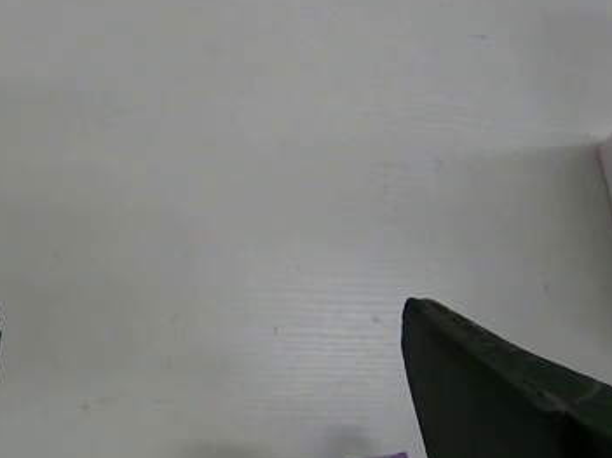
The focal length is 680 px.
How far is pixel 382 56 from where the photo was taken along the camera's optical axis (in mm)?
383

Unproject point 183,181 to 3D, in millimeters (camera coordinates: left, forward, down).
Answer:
(60, 333, -23)

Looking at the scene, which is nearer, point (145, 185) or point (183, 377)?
point (183, 377)

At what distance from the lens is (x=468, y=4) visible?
40.7 centimetres

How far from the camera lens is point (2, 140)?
32.1cm

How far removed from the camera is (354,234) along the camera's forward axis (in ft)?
1.119

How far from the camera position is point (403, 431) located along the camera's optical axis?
0.311 metres

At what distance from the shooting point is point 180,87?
13.81 inches

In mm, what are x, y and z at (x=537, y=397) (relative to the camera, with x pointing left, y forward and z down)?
(-30, 93, 22)

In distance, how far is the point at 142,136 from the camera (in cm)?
33.7

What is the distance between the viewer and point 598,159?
0.386 metres

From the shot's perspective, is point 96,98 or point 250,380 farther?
point 96,98

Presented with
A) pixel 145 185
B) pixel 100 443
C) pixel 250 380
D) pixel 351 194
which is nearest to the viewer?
pixel 100 443

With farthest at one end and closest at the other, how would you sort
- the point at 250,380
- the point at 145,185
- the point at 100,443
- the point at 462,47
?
the point at 462,47, the point at 145,185, the point at 250,380, the point at 100,443

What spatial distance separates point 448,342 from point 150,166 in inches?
9.33

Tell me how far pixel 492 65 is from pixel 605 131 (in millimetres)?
71

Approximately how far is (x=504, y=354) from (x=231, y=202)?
235mm

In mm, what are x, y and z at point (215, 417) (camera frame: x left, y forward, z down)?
(40, 296, 83)

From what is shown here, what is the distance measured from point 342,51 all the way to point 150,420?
0.718 feet

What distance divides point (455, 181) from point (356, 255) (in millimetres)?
69

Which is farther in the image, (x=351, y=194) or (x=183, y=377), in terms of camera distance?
(x=351, y=194)

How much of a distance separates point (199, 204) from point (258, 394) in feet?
0.312

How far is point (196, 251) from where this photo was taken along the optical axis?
321mm
